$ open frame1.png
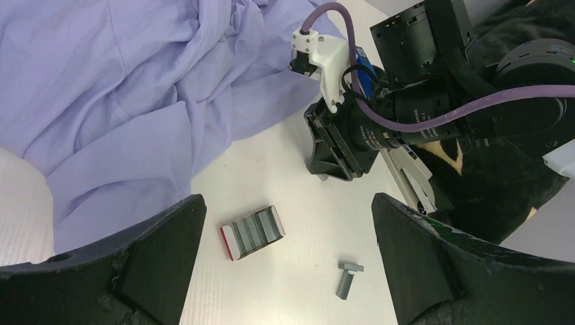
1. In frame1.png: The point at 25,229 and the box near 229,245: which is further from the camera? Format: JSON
{"answer": "box near 229,245"}
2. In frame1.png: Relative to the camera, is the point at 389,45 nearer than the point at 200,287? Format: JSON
{"answer": true}
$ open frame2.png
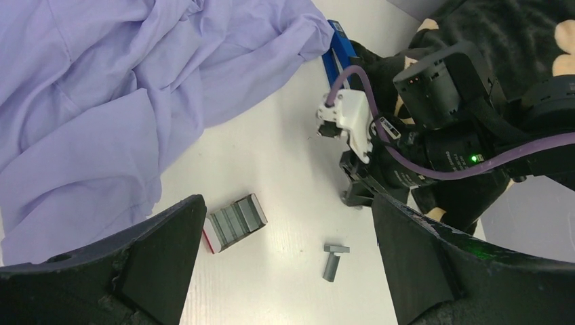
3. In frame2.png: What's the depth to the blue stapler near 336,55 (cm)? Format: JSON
{"answer_cm": 48.1}
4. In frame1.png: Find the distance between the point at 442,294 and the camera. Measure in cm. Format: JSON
{"answer_cm": 8.1}
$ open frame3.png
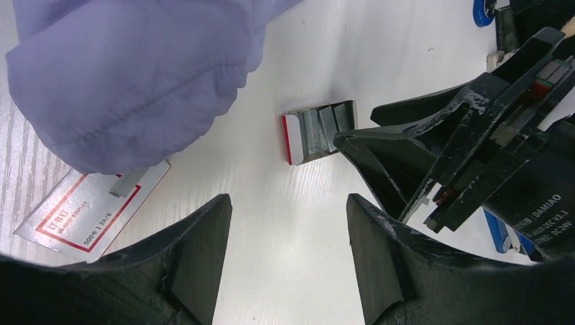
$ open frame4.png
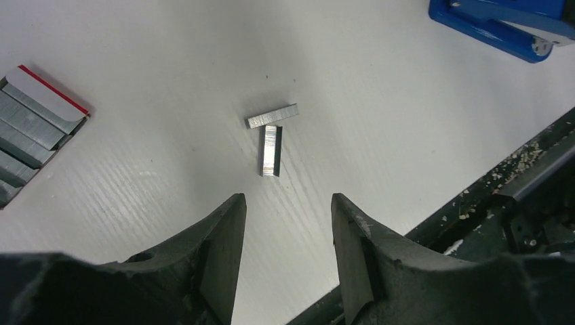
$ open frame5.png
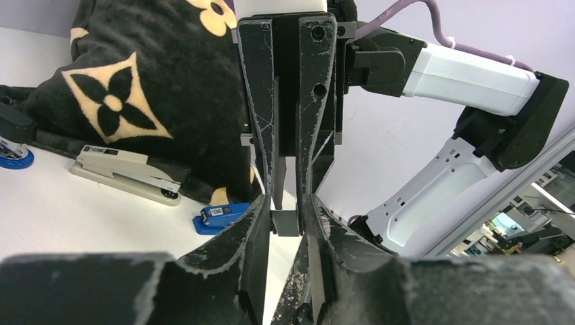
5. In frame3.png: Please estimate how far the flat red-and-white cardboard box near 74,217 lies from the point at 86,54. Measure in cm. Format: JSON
{"answer_cm": 9.3}
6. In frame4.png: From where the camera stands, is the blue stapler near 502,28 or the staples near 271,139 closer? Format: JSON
{"answer": "staples"}
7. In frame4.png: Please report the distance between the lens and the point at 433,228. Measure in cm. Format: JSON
{"answer_cm": 27.6}
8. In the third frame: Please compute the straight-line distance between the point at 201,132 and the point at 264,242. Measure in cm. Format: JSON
{"answer_cm": 12.4}
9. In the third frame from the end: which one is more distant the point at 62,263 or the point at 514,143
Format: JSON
{"answer": "point at 62,263"}
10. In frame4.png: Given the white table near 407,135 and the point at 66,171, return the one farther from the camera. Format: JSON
{"answer": "white table near 407,135"}
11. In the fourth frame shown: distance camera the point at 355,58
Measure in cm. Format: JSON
{"answer_cm": 22.9}
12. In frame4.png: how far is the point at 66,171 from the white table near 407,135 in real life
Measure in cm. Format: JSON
{"answer_cm": 24.7}
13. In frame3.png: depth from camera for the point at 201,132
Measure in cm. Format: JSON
{"answer_cm": 13.3}
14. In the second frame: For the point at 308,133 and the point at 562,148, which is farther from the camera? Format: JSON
{"answer": "point at 308,133"}
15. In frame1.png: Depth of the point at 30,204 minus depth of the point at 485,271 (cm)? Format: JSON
{"answer_cm": 17.2}
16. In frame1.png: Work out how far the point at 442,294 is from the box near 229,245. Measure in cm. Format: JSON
{"answer_cm": 25.7}
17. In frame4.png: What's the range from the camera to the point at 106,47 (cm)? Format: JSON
{"answer_cm": 17.3}
